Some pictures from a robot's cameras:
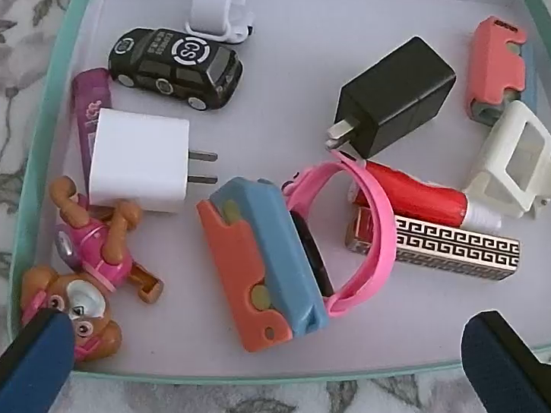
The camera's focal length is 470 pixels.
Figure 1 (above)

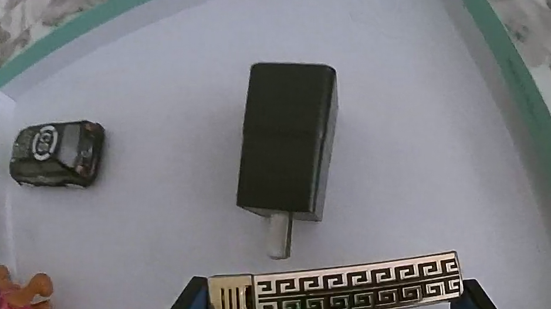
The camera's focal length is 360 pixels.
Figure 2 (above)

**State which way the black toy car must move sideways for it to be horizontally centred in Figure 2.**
right

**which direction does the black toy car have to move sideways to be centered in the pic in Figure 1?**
right

